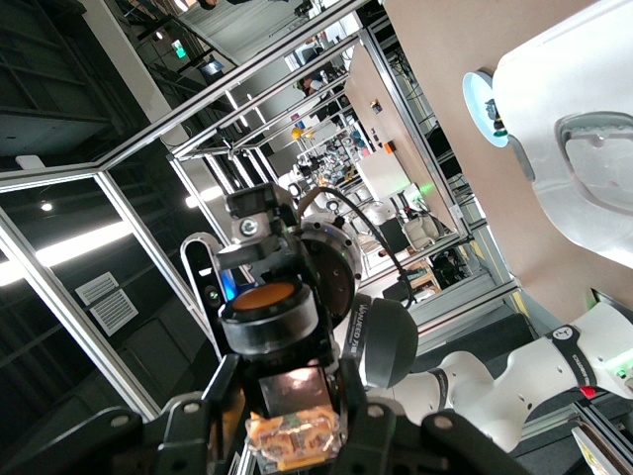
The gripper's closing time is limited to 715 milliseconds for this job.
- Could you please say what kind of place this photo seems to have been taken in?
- A robotics lab or workshop
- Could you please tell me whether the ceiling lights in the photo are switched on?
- Yes, they're on
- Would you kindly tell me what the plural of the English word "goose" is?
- The plural of "goose" is "geese".
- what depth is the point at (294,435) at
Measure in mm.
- It's roughly 141 millimeters from the lens.
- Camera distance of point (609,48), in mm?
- About 254 millimeters.
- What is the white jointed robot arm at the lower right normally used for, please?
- Moving and handling objects
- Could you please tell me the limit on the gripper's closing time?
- 715 milliseconds
